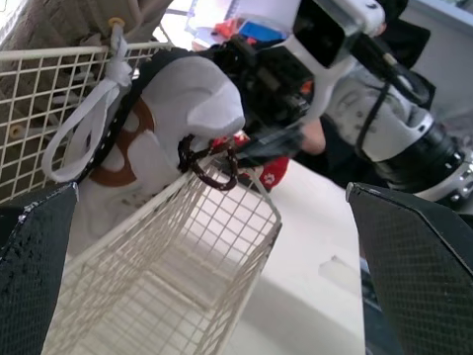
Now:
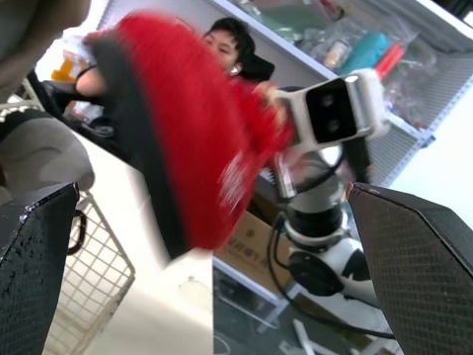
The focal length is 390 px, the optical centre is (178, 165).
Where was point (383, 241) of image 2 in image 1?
on the gripper
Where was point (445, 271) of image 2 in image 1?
on the gripper
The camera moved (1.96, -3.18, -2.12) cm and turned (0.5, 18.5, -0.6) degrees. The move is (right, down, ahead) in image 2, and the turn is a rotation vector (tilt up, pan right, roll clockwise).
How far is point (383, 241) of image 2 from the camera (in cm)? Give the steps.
Same point in image 1: it moves with the camera, so can't triangulate
Depth by eye: about 8.6 cm
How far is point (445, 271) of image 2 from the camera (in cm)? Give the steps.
Same point in image 1: it moves with the camera, so can't triangulate
Depth by eye: about 6.6 cm
